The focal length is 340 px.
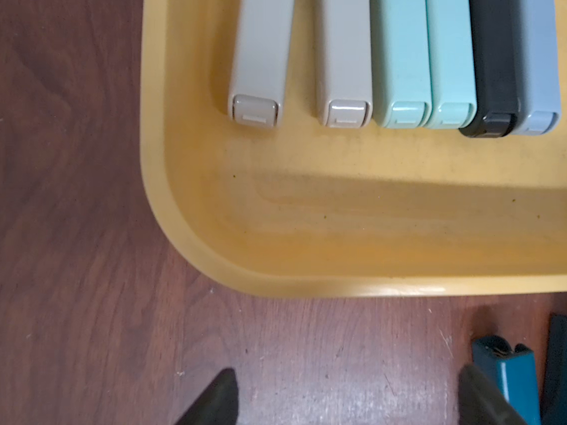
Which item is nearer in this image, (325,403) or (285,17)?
(285,17)

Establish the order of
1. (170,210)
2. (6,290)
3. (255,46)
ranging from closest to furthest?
(170,210)
(255,46)
(6,290)

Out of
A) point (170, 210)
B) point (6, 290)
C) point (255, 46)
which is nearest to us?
point (170, 210)

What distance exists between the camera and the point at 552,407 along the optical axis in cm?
20.6

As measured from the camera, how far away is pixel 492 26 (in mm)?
171

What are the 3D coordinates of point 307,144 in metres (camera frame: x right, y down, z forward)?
(0.016, -0.039, 0.202)

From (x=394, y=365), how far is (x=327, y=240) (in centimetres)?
8.6

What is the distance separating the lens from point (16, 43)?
0.637 feet

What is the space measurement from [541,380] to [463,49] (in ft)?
0.72

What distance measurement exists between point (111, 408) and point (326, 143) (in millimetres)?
170

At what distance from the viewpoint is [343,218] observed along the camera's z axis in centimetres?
20.4

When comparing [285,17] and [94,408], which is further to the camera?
[94,408]

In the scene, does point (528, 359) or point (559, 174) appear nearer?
point (528, 359)

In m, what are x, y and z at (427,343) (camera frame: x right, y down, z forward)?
(0.093, 0.079, 0.210)

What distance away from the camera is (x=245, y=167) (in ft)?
0.66

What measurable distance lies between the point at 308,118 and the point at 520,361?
0.606 feet

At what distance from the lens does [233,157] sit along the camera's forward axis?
0.20 m

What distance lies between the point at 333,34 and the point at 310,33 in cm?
3.4

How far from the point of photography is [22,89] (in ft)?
0.64

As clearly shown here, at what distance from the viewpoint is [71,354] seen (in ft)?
0.65

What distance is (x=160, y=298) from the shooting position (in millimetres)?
201

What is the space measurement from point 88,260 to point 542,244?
274 mm

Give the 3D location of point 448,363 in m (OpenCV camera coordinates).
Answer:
(0.108, 0.092, 0.211)
